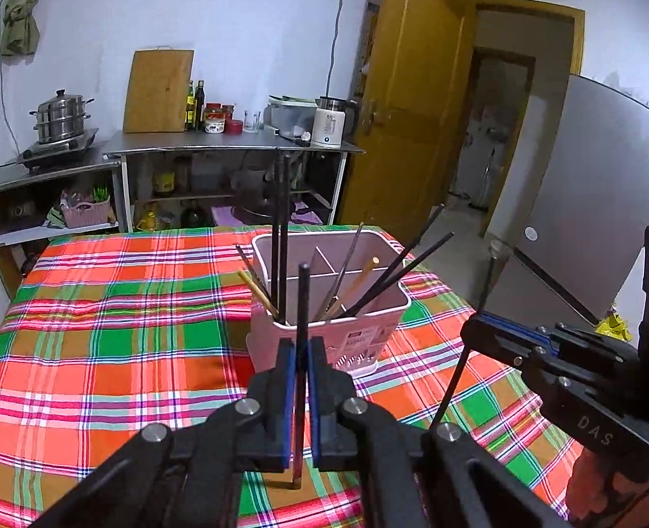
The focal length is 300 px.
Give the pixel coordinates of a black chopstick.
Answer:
[302, 304]

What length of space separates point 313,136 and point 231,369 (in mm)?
1256

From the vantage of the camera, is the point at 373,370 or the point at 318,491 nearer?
the point at 318,491

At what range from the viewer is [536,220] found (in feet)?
3.115

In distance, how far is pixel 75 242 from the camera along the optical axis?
0.430m

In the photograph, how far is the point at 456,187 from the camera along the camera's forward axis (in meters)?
3.496

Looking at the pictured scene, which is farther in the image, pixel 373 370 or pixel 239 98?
pixel 239 98

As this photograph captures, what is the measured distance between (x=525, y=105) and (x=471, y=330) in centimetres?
315.4

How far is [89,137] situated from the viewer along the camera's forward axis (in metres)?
0.877

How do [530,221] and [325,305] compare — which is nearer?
[325,305]

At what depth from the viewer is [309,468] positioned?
0.767 feet

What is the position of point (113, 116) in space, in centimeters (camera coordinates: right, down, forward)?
(-104.5, -75.7, 110.9)

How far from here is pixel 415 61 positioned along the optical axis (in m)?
1.368

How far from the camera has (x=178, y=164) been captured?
133.4 cm

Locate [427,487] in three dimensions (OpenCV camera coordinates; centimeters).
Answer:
(2.8, 5.7, 5.9)

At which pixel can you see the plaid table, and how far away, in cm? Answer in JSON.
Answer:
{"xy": [107, 373], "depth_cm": 24.9}

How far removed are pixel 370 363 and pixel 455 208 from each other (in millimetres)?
3633

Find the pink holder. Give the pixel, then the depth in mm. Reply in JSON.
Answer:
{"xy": [333, 324], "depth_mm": 257}

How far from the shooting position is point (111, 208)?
3.248ft

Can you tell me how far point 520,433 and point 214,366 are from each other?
0.396 metres
